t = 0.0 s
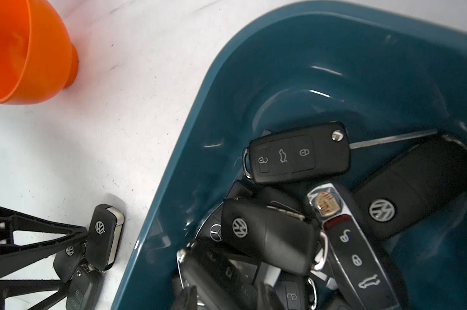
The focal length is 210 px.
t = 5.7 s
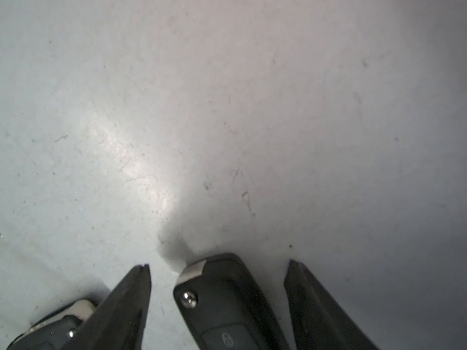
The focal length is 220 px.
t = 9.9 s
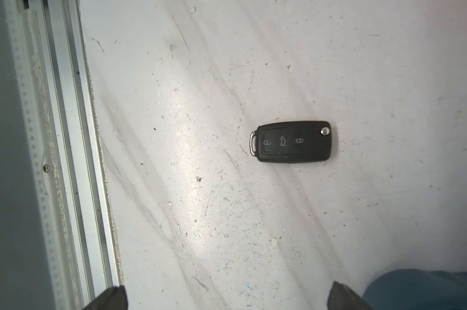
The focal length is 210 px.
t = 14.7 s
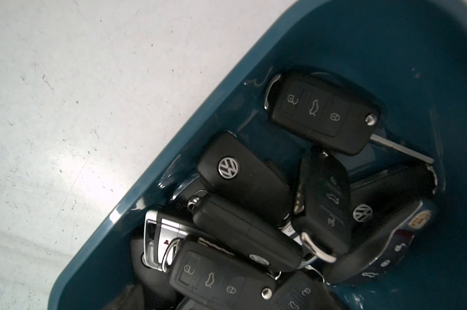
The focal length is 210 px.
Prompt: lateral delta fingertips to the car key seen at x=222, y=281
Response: Left 0.2 centimetres

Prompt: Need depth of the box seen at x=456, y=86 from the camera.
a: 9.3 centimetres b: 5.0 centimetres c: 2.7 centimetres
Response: a: 9.3 centimetres

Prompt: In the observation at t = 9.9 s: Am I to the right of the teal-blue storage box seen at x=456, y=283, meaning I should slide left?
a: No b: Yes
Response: a: No

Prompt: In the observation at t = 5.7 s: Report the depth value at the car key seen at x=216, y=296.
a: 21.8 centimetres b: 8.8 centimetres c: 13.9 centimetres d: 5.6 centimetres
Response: b: 8.8 centimetres

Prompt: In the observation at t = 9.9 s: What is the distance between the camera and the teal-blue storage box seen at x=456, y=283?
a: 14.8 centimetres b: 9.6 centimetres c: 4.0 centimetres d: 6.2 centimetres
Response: a: 14.8 centimetres

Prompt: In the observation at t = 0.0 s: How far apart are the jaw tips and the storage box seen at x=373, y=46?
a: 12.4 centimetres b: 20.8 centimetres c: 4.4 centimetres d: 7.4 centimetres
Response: a: 12.4 centimetres

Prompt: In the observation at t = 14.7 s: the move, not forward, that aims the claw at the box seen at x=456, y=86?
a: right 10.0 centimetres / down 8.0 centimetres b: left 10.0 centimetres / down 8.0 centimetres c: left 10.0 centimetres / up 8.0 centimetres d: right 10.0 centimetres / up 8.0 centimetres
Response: d: right 10.0 centimetres / up 8.0 centimetres

